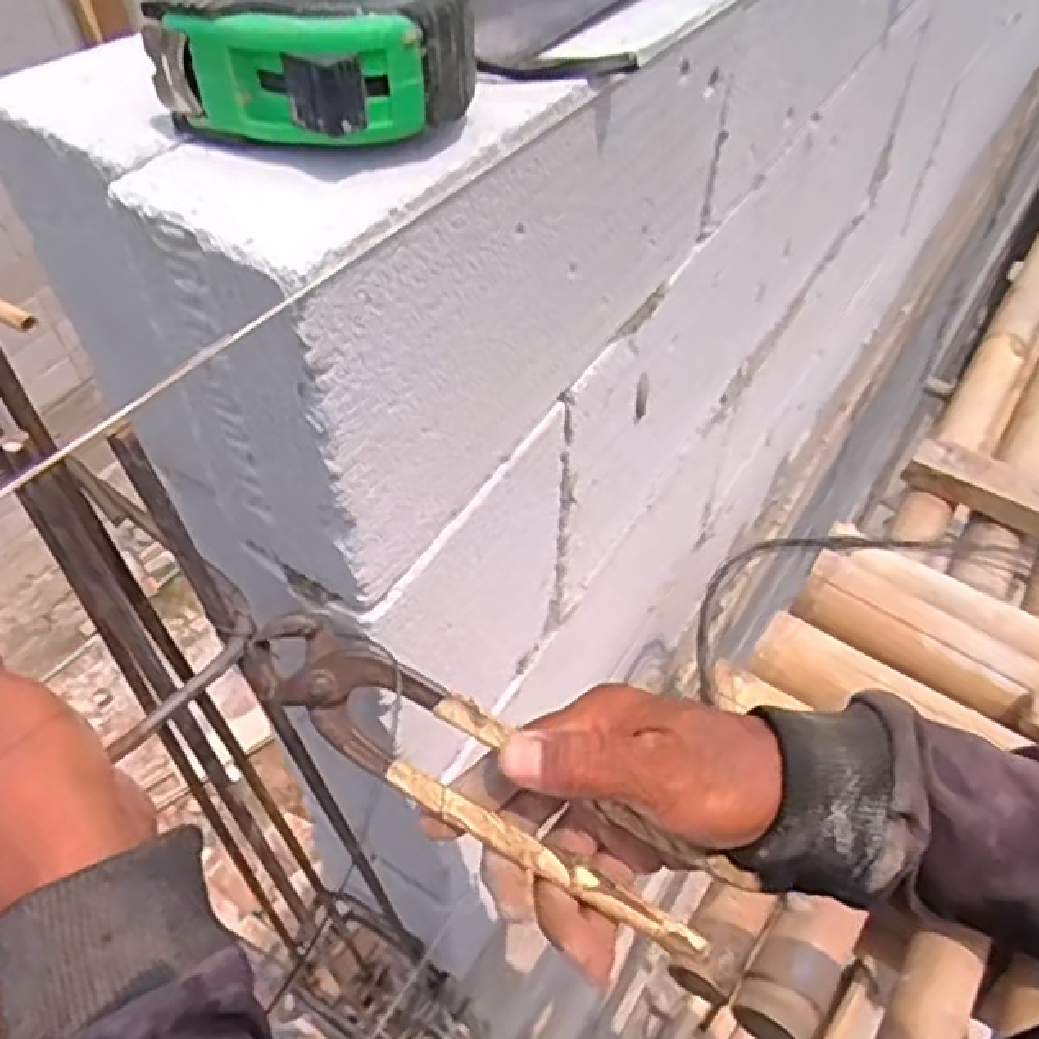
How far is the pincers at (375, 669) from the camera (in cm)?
35.7
